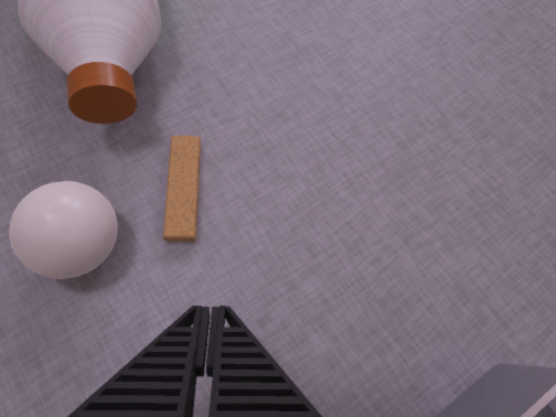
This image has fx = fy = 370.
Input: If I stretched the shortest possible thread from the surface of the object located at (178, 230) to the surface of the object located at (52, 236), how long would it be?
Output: 2 cm
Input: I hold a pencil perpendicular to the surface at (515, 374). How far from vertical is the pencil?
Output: 90 deg
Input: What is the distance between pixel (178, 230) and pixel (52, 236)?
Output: 6 cm
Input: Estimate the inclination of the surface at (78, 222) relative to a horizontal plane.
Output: 36 deg
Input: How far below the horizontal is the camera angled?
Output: 70 deg
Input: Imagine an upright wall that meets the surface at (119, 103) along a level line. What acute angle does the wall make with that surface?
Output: 0 deg
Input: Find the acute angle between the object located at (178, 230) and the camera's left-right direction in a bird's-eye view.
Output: 88 deg
